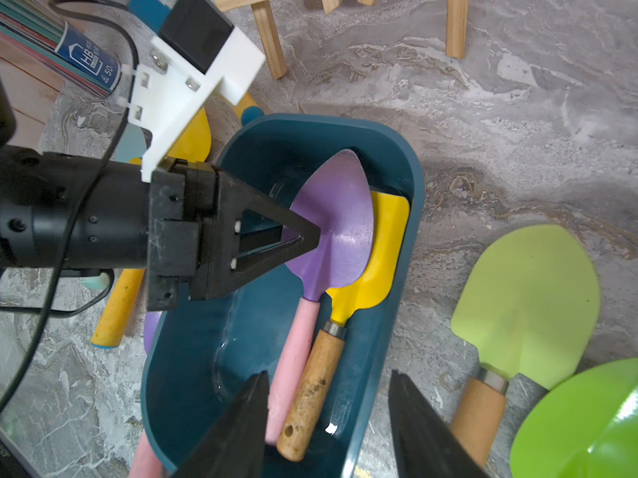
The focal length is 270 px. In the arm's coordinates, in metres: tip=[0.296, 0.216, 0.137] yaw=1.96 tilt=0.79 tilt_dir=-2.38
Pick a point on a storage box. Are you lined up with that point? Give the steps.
Storage box: at (187, 372)
Going straight down, the gripper lands at: (370, 359)
Gap right in the picture: about -0.158 m
Gap up in the picture: about -0.022 m
Picture right, in the arm's axes = (cos(yaw), sin(yaw)) = (cos(1.96), sin(1.96)) = (-0.379, 0.925)
Picture up, in the arm's axes = (-sin(yaw), cos(yaw)) = (-0.925, -0.379)
Move = gap right * picture right + gap up * picture up = -0.158 * (-0.379, 0.925) + (-0.022) * (-0.925, -0.379) = (0.080, -0.138) m
Goal = tip + move = (0.296, 0.216) + (0.080, -0.138) = (0.376, 0.078) m
Length of the move = sqrt(0.080^2 + (-0.138)^2) = 0.160 m
Lined up (within 0.02 m)? 0.160 >= 0.02, so no
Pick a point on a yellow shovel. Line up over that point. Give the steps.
Yellow shovel: at (390, 248)
Going straight down, the gripper lands at: (370, 359)
Gap right in the picture: about 0.009 m
Gap up in the picture: about 0.068 m
Picture right, in the arm's axes = (cos(yaw), sin(yaw)) = (cos(1.96), sin(1.96)) = (-0.379, 0.925)
Picture up, in the arm's axes = (-sin(yaw), cos(yaw)) = (-0.925, -0.379)
Move = gap right * picture right + gap up * picture up = 0.009 * (-0.379, 0.925) + 0.068 * (-0.925, -0.379) = (-0.066, -0.017) m
Goal = tip + move = (0.296, 0.216) + (-0.066, -0.017) = (0.230, 0.199) m
Length of the move = sqrt((-0.066)^2 + (-0.017)^2) = 0.068 m
Lined up before the move (within 0.02 m)? 0.068 >= 0.02, so no
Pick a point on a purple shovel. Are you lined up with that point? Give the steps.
Purple shovel: at (336, 224)
Going straight down, the gripper lands at: (370, 359)
Gap right in the picture: about -0.031 m
Gap up in the picture: about 0.087 m
Picture right, in the arm's axes = (cos(yaw), sin(yaw)) = (cos(1.96), sin(1.96)) = (-0.379, 0.925)
Picture up, in the arm's axes = (-sin(yaw), cos(yaw)) = (-0.925, -0.379)
Move = gap right * picture right + gap up * picture up = -0.031 * (-0.379, 0.925) + 0.087 * (-0.925, -0.379) = (-0.069, -0.062) m
Goal = tip + move = (0.296, 0.216) + (-0.069, -0.062) = (0.227, 0.154) m
Length of the move = sqrt((-0.069)^2 + (-0.062)^2) = 0.093 m
Lined up (within 0.02 m)? 0.093 >= 0.02, so no
